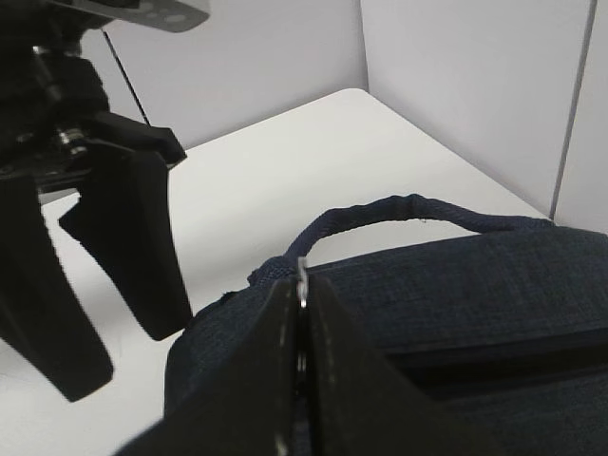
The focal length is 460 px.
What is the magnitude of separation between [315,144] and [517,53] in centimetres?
29.5

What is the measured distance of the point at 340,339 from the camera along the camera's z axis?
0.283 ft

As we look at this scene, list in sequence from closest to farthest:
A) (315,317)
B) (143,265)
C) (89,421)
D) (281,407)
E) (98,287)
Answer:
(281,407) < (315,317) < (143,265) < (89,421) < (98,287)

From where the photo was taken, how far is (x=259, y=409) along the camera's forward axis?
65mm

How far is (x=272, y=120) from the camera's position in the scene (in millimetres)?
745

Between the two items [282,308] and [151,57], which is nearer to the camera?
[282,308]

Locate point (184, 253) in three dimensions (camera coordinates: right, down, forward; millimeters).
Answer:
(-139, 49, 533)

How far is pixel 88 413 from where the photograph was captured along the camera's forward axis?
0.398m

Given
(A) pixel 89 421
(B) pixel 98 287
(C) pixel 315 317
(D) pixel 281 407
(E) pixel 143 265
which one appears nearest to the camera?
(D) pixel 281 407

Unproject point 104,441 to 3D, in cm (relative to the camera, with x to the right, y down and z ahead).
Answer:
(-16.1, 18.5, 37.6)

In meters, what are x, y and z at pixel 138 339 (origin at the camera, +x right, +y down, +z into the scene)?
(-0.161, 0.124, 0.449)

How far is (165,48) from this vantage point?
0.632m

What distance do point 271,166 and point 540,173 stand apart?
1.086ft

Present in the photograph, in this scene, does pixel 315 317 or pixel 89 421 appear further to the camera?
pixel 89 421

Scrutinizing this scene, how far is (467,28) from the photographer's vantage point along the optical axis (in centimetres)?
48.7

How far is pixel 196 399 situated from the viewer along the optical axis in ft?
0.226

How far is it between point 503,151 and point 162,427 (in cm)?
50.8

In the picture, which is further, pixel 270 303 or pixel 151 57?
pixel 151 57

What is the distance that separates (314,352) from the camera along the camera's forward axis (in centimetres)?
8.4

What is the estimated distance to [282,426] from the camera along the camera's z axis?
0.061 metres

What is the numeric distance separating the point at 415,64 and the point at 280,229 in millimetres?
285

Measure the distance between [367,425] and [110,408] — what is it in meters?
0.403

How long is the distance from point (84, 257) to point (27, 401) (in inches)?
7.12
